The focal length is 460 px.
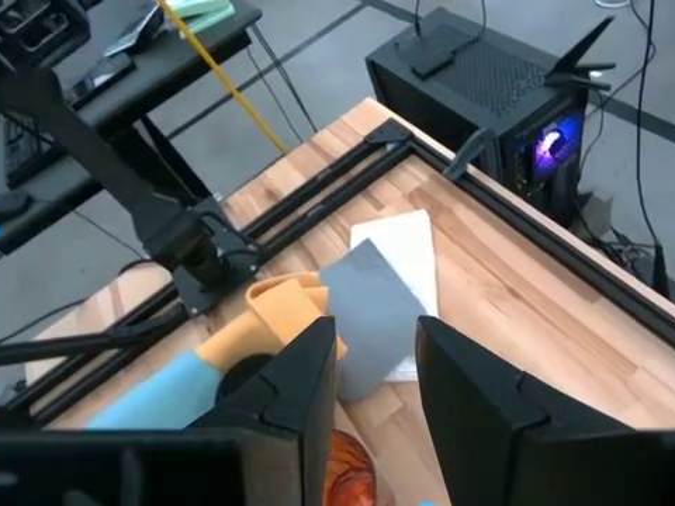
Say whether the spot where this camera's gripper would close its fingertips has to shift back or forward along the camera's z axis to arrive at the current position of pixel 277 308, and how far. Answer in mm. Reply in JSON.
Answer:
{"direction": "forward", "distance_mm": 319}

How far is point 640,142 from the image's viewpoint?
1644mm

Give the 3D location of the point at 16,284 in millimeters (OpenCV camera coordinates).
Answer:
(-1746, 172, 2451)

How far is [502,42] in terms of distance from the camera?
3.594ft

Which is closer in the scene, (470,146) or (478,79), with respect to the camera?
(470,146)

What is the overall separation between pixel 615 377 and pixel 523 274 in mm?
151

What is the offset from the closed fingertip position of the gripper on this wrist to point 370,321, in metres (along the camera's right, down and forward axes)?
(0.029, 0.063, 0.438)

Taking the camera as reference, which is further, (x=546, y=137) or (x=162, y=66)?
(x=546, y=137)

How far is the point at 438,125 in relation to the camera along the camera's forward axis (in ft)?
3.66

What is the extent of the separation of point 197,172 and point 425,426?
2.22m

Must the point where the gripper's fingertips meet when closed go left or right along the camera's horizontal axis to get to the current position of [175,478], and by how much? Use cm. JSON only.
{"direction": "left", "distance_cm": 2.4}

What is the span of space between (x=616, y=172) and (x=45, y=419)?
179.2 centimetres

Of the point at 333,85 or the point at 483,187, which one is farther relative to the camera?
the point at 333,85

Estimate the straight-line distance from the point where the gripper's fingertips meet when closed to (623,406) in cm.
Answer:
45.1

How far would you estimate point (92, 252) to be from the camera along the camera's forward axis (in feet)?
7.84

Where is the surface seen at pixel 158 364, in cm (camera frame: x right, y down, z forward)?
(-26.1, 16.3, 65.9)

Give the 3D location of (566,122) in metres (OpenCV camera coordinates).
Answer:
(0.519, -0.295, 1.024)

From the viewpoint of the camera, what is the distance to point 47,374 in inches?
27.48

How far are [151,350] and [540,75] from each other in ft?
3.13

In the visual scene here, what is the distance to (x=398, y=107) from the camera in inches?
49.83

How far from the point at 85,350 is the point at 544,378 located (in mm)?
594

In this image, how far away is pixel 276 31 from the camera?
3116mm

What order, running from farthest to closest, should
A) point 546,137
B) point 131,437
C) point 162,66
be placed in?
point 546,137 → point 162,66 → point 131,437

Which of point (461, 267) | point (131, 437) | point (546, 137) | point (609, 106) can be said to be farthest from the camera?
point (609, 106)

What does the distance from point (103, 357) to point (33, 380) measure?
0.426 ft

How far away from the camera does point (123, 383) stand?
663 mm

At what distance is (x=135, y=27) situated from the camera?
38.40 inches
